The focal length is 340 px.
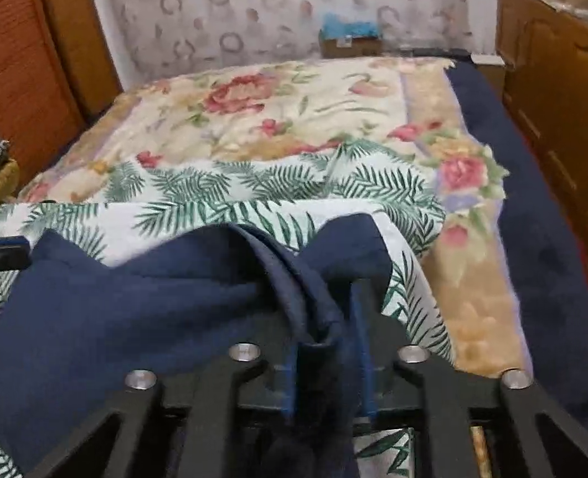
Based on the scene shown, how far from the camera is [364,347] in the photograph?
3.17 inches

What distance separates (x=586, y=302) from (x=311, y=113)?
791mm

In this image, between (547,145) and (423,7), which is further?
(423,7)

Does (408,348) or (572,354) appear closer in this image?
(408,348)

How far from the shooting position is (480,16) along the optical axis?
4.397 ft

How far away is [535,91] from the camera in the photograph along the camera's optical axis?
1.146 m

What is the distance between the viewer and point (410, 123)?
0.772m

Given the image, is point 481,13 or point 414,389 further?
point 481,13

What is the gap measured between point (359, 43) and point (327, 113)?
2.782 feet

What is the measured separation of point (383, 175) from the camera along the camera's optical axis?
501 millimetres

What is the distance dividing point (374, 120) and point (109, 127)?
2.922ft

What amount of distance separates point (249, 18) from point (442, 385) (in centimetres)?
197.8

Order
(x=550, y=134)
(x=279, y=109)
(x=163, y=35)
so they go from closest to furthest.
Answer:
(x=279, y=109), (x=550, y=134), (x=163, y=35)

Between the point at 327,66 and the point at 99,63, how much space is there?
1.468 meters

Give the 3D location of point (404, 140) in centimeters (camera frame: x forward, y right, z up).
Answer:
(72.2, 24.9, 22.0)

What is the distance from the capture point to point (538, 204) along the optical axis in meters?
0.516

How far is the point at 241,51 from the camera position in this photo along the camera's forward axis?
1.737 metres

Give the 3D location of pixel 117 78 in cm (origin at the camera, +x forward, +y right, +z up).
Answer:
(181.7, -117.4, 98.9)

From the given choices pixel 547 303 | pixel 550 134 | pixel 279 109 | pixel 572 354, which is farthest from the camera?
pixel 550 134

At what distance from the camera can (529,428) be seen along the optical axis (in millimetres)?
47

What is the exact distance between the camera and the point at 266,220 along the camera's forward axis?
0.245 m

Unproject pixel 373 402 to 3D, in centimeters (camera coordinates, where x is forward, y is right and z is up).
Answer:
(6.7, 1.6, -3.6)

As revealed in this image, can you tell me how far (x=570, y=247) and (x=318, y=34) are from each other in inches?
65.55
